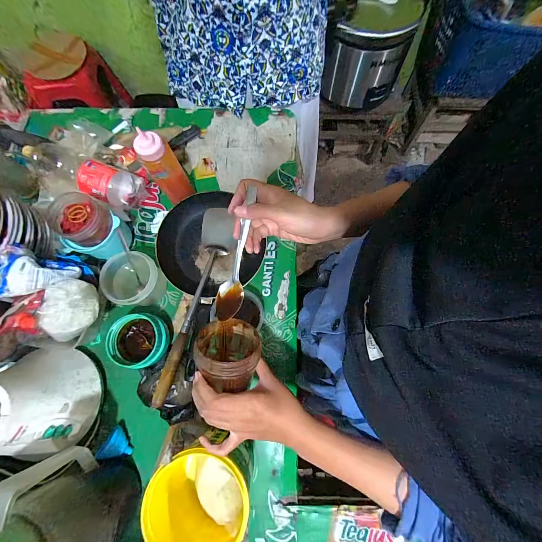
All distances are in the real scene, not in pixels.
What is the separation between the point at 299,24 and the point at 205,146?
1.094 ft

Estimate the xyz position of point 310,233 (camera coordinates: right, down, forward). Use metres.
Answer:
(0.053, -0.050, 0.352)

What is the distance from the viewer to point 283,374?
21.49 inches

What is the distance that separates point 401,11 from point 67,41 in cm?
143.2

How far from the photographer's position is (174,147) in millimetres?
677

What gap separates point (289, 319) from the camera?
58.3 centimetres

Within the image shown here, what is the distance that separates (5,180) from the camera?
0.628 metres

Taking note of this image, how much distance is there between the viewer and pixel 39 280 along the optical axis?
46.3 centimetres

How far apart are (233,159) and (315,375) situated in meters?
0.542

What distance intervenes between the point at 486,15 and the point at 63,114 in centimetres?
135.1

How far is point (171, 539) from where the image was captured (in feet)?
1.239

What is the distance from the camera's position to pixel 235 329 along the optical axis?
406 millimetres

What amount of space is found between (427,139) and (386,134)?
24.9cm

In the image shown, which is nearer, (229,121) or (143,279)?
(143,279)

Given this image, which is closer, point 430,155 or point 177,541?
point 177,541

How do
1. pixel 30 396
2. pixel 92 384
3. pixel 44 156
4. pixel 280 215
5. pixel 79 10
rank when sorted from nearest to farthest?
pixel 280 215, pixel 30 396, pixel 92 384, pixel 44 156, pixel 79 10

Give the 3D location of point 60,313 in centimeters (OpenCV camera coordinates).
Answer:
(-33.9, 6.9, 45.2)

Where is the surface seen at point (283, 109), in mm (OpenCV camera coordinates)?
(36, -433, 733)

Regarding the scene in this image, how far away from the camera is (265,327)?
1.887 feet

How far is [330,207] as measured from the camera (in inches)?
14.10

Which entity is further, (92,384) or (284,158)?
(284,158)

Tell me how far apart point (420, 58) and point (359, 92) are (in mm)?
327

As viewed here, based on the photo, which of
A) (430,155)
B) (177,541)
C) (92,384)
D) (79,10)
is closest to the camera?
(177,541)
